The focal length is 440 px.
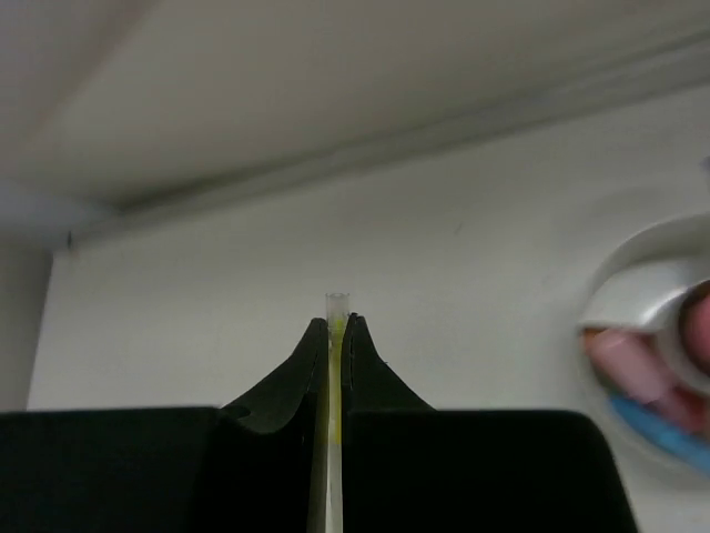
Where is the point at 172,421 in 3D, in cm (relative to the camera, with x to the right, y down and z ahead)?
(-1.4, 1.1, 3.3)

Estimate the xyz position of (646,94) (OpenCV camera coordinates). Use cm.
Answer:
(24.4, -14.7, 36.5)

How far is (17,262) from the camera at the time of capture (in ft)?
2.357

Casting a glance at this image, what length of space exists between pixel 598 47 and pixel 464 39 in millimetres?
122

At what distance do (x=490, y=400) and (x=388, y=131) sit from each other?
0.956 ft

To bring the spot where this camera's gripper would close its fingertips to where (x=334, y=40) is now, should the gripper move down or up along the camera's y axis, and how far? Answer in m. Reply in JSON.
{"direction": "up", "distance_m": 0.208}

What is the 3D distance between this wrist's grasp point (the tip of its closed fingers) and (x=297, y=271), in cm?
33.2

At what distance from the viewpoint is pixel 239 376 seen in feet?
1.559

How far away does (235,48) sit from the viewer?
362 millimetres

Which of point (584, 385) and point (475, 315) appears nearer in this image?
point (584, 385)

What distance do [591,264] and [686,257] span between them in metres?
0.104

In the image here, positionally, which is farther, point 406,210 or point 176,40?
point 406,210

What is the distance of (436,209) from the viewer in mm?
422

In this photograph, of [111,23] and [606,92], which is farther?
[606,92]

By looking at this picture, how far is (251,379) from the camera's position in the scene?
46.8 centimetres

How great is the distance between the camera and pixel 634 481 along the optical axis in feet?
0.999

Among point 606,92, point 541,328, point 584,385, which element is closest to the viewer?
point 584,385

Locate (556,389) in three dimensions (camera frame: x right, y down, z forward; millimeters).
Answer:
(155, 93, 340)

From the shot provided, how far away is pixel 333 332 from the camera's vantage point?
0.126 metres

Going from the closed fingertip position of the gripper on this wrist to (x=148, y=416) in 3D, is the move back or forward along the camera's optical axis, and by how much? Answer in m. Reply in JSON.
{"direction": "back", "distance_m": 0.116}

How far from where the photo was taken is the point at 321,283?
45.8 cm

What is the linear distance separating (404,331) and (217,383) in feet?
0.737

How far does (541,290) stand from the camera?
36.2 centimetres

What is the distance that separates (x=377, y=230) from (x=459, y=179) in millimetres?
94

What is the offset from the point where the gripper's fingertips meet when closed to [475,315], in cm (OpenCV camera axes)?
(10.8, 2.1, 23.2)

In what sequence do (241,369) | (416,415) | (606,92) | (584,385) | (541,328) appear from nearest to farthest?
(416,415) < (584,385) < (541,328) < (606,92) < (241,369)

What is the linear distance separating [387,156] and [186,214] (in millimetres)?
286
